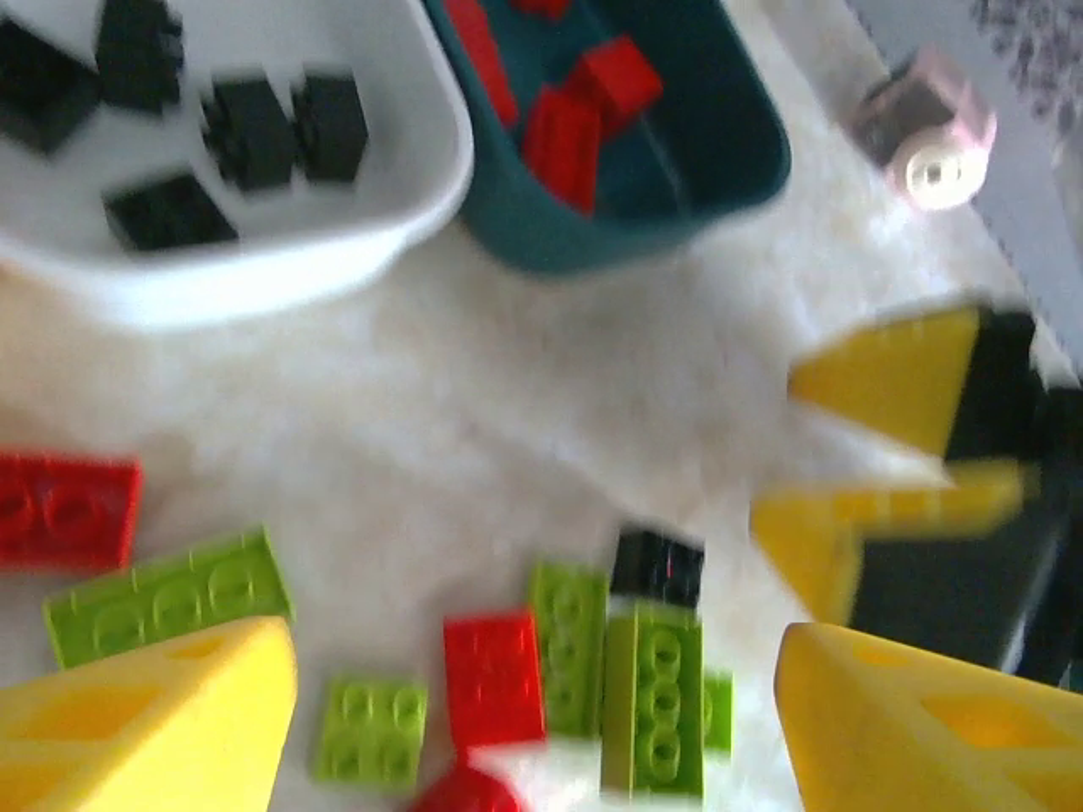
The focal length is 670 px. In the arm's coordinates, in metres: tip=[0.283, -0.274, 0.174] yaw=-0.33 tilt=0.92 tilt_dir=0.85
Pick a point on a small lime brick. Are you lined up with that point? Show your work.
Small lime brick: pixel (374, 719)
Going straight down, the gripper lands at: (326, 663)
Offset right in the picture: about 0.013 m
Offset up in the picture: about -0.016 m
Picture right, in the arm's axes = (cos(yaw), sin(yaw)) = (cos(-0.33), sin(-0.33)) = (0.946, -0.324)
Picture up, in the arm's axes = (-sin(yaw), cos(yaw)) = (0.324, 0.946)
Move = offset right * picture right + offset up * picture up = 0.013 * (0.946, -0.324) + (-0.016) * (0.324, 0.946) = (0.007, -0.019) m
Goal = tip + move = (0.283, -0.274) + (0.007, -0.019) = (0.290, -0.293) m
Distance to move = sqrt(0.007^2 + (-0.019)^2) = 0.02025 m
Lined up (within 0.02 m)? 0.02025 >= 0.02, so no
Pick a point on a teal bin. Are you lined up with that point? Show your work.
Teal bin: pixel (704, 156)
Going straight down, the gripper lands at: (326, 663)
Offset right in the picture: about 0.162 m
Offset up in the picture: about 0.256 m
Picture right, in the arm's axes = (cos(yaw), sin(yaw)) = (cos(-0.33), sin(-0.33)) = (0.946, -0.324)
Picture up, in the arm's axes = (-sin(yaw), cos(yaw)) = (0.324, 0.946)
Move = offset right * picture right + offset up * picture up = 0.162 * (0.946, -0.324) + 0.256 * (0.324, 0.946) = (0.236, 0.190) m
Goal = tip + move = (0.283, -0.274) + (0.236, 0.190) = (0.519, -0.084) m
Distance to move = sqrt(0.236^2 + 0.190^2) = 0.303 m
Lined up (within 0.02 m)? 0.303 >= 0.02, so no
